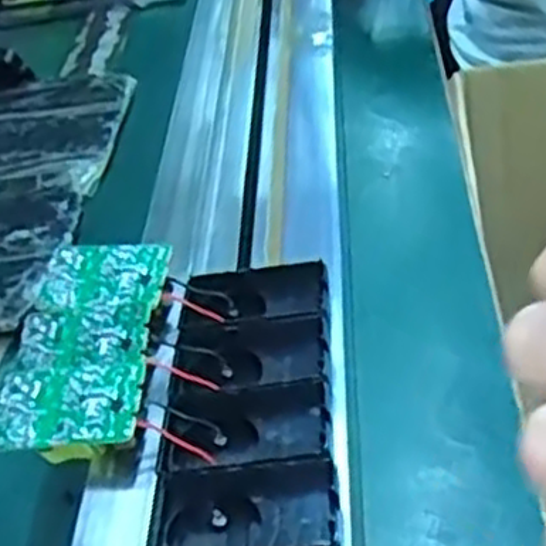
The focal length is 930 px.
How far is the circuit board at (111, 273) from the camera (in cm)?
46.0
